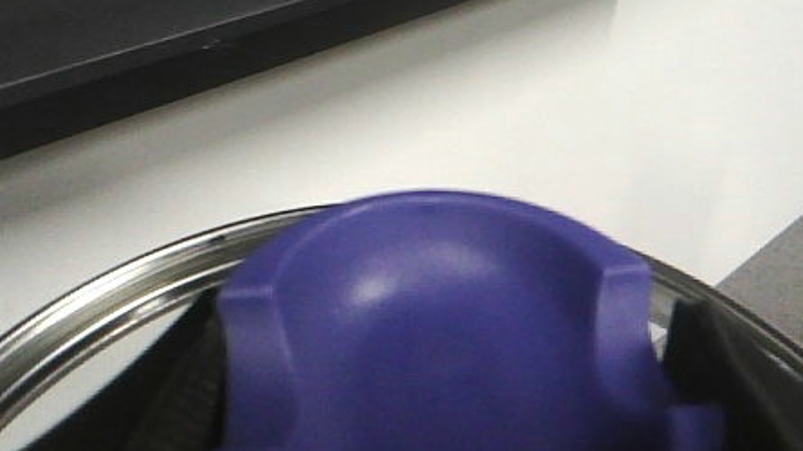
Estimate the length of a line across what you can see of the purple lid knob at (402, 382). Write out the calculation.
Physical span ≈ 5.3 cm
Endpoints: (228, 382), (668, 382)
Span in pixels = 668 − 228 = 440 px
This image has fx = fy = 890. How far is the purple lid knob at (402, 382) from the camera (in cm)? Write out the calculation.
Depth = focal length × physical span / span in pixels = 890 × 5.3 / 440 = 10.7 cm
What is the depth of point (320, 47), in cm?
30.8
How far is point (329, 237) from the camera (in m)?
0.118
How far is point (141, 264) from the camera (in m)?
0.174
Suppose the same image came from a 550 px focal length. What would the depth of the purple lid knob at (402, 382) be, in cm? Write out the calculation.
Depth = focal length × physical span / span in pixels = 550 × 5.3 / 440 = 6.6 cm
